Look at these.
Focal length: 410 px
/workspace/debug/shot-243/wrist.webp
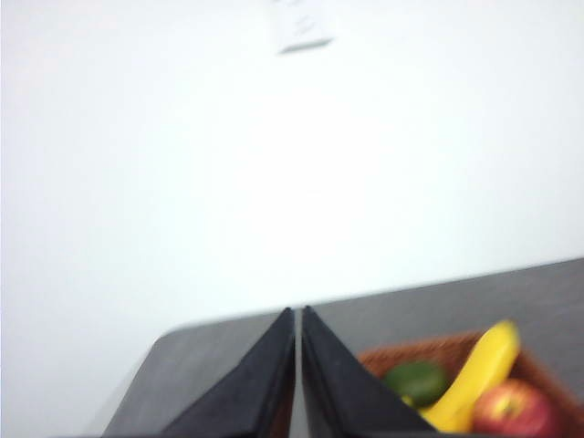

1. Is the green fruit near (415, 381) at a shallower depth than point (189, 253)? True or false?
True
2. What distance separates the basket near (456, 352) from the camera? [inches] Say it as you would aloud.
Nineteen inches
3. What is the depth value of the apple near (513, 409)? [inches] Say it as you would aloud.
Fifteen inches
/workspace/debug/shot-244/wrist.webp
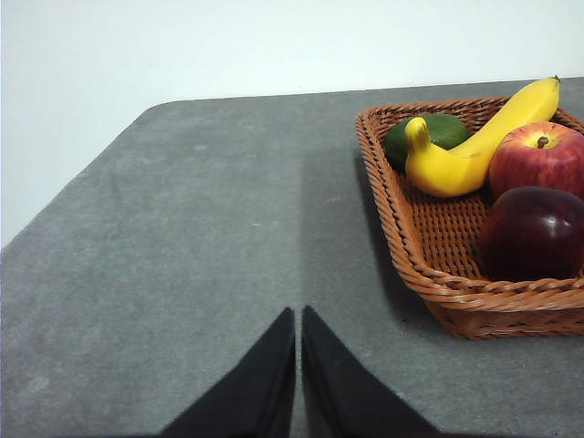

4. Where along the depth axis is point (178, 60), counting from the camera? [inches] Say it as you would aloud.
Twenty-seven inches
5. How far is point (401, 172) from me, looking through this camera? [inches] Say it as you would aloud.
Sixteen inches
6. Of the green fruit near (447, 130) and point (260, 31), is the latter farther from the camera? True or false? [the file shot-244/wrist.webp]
True
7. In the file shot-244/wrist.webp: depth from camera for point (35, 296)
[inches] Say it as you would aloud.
Twelve inches
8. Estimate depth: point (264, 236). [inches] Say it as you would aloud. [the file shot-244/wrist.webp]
Fourteen inches
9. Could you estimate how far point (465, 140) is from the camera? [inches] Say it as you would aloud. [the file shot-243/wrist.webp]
Twenty-nine inches
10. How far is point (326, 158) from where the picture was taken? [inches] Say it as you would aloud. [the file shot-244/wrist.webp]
Nineteen inches
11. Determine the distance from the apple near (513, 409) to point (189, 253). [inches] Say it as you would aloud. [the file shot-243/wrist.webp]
Twenty-two inches
